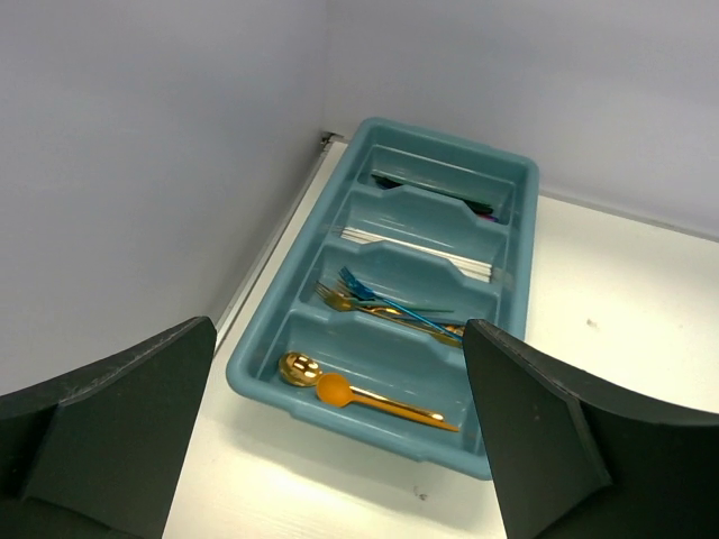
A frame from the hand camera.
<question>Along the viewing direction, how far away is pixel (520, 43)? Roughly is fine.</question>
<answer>Roughly 64 cm from the viewpoint.</answer>
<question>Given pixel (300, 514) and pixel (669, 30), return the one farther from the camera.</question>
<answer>Pixel (669, 30), by depth.</answer>
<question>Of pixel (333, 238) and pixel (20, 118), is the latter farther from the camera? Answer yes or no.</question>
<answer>no</answer>
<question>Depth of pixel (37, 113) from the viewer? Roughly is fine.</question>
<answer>27 cm, roughly.</answer>
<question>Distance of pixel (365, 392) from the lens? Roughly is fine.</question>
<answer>About 53 cm from the camera.</answer>
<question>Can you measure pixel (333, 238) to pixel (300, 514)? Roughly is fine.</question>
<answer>Looks like 34 cm.</answer>
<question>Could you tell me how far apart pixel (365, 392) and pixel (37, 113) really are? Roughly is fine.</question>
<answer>41 cm or so.</answer>
